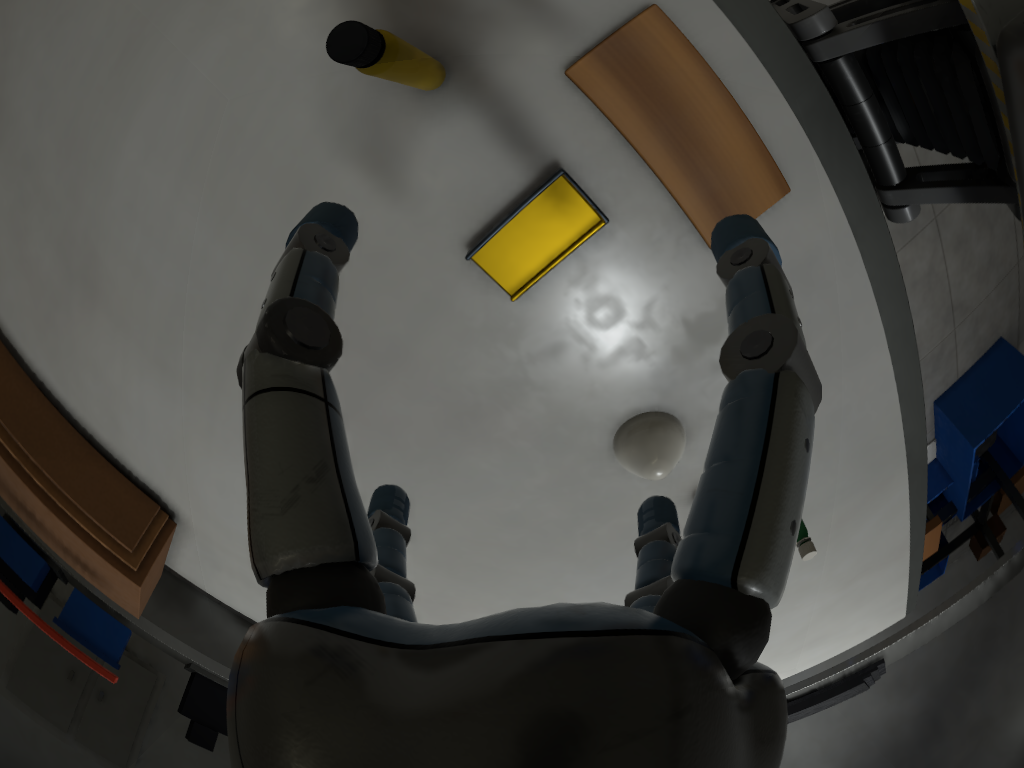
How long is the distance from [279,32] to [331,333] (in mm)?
300

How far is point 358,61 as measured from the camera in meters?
0.116

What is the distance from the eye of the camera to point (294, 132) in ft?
0.772

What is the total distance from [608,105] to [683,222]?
97 mm

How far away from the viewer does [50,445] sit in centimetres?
37.7

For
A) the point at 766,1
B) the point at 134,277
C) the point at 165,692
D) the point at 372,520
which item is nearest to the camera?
the point at 372,520

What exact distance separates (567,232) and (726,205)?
115 millimetres

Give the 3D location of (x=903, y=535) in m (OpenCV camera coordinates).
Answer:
(0.716, 0.277, 0.494)

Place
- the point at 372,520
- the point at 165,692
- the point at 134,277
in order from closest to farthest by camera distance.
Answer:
the point at 372,520 < the point at 134,277 < the point at 165,692

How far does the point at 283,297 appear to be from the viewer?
64 mm

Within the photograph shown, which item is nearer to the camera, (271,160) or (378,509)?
(378,509)

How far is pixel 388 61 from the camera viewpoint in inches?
5.22

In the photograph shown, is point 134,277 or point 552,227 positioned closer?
point 552,227

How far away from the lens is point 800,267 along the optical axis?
0.271 meters

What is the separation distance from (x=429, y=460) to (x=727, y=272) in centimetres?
36.6

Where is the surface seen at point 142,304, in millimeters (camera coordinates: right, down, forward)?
(-389, -84, 317)

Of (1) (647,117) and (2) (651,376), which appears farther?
(2) (651,376)

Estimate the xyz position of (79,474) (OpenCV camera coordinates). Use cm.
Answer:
(-69.5, 14.5, 40.6)

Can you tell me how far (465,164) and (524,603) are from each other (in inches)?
22.85

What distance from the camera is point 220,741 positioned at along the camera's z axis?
220.5 centimetres

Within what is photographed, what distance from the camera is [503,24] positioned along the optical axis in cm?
19.5

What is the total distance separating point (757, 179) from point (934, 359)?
1983mm

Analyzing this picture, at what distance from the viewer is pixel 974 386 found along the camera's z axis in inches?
44.85
